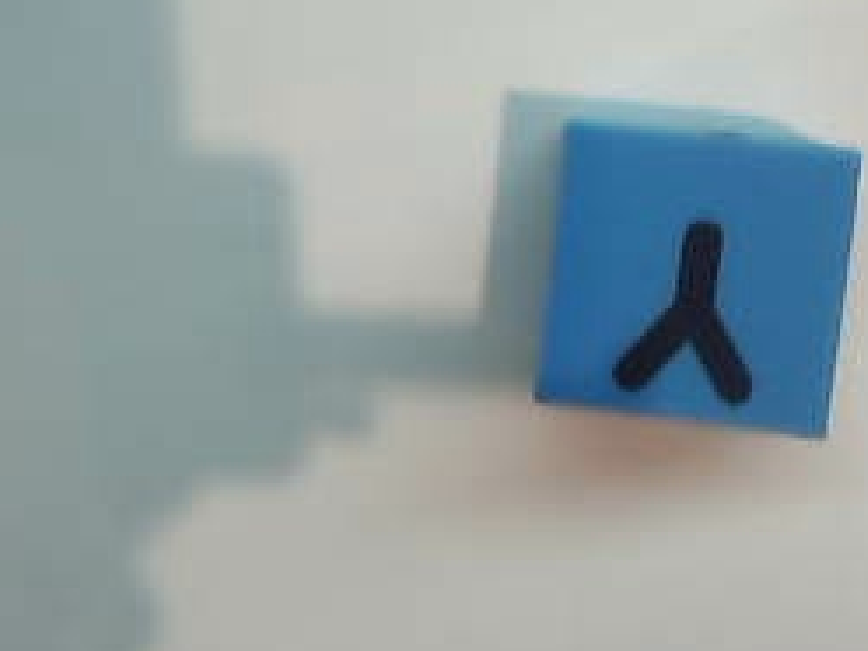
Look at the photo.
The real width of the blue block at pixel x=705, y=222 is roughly 0.05m.
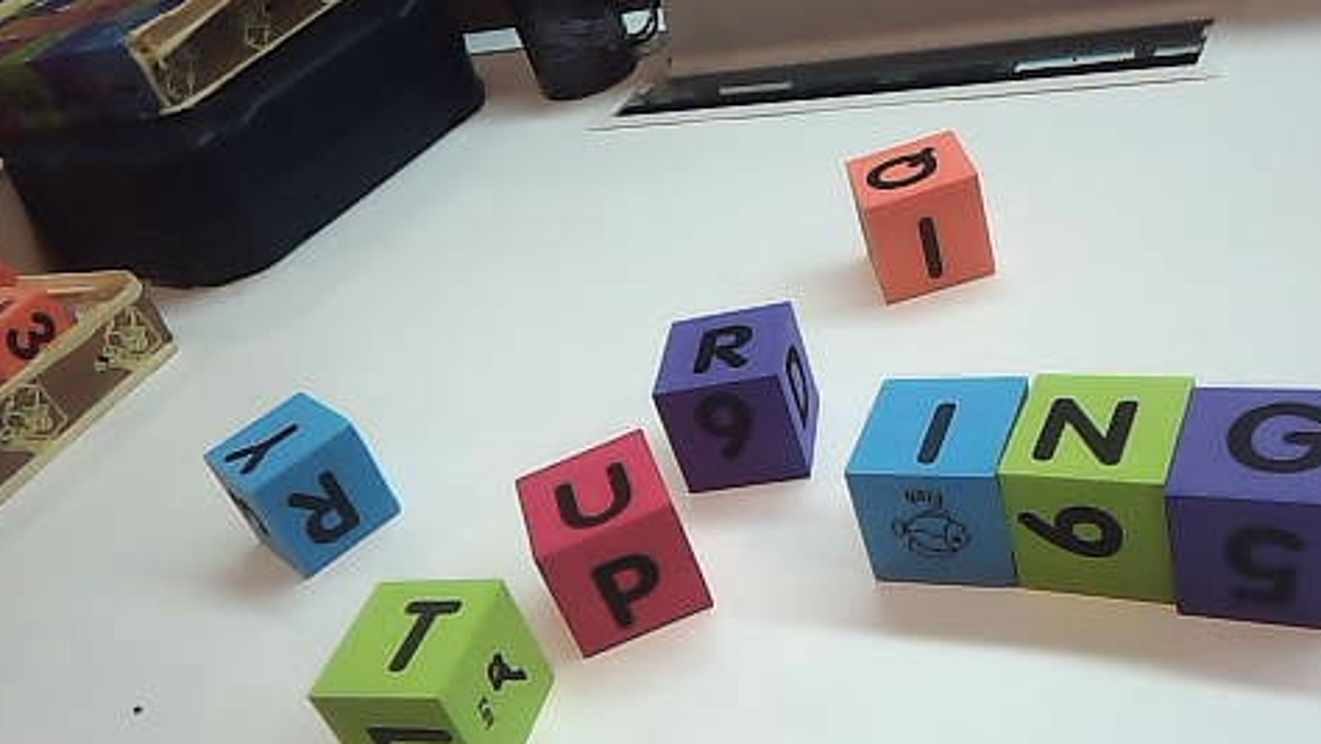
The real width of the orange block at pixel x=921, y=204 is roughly 0.05m.
